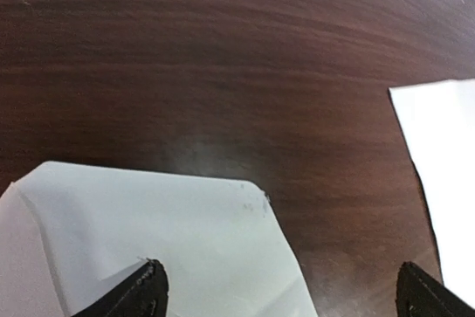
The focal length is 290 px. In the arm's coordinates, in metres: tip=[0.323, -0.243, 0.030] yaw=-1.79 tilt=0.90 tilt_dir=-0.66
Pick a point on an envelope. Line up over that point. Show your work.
Envelope: at (76, 227)
Going straight down, the gripper lands at: (254, 273)
Offset right in the image: about -0.073 m
Offset up in the image: about 0.014 m
Image right, in the arm's axes = (cos(yaw), sin(yaw)) = (cos(-1.79), sin(-1.79)) = (-0.217, -0.976)
Image up, in the arm's axes = (-sin(yaw), cos(yaw)) = (0.976, -0.217)
Move = offset right * image right + offset up * image up = -0.073 * (-0.217, -0.976) + 0.014 * (0.976, -0.217) = (0.030, 0.068) m
Goal = tip + move = (0.323, -0.243) + (0.030, 0.068) = (0.353, -0.175) m
Length of the move = sqrt(0.030^2 + 0.068^2) = 0.074 m
Already lined up (within 0.02 m)? 0.074 >= 0.02, so no
